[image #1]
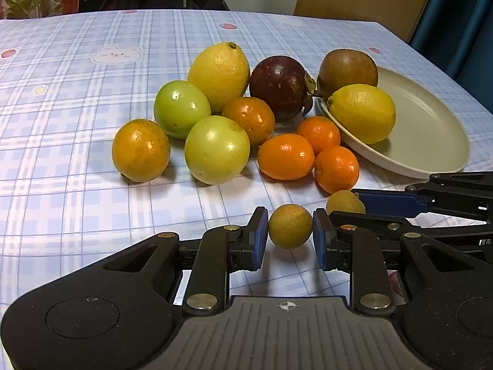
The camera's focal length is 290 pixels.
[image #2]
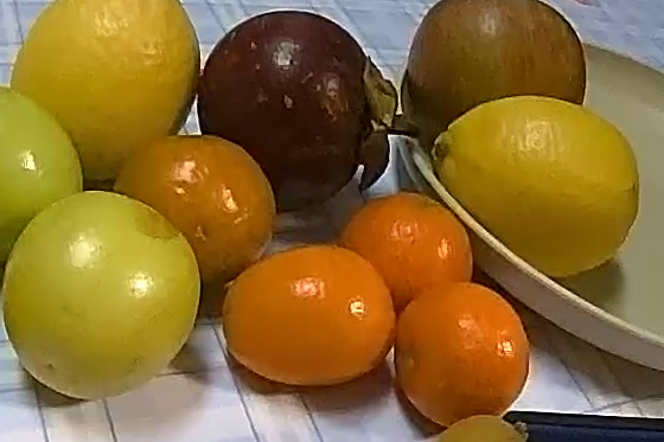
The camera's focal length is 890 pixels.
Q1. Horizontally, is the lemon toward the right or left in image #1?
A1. right

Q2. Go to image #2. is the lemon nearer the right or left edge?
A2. right

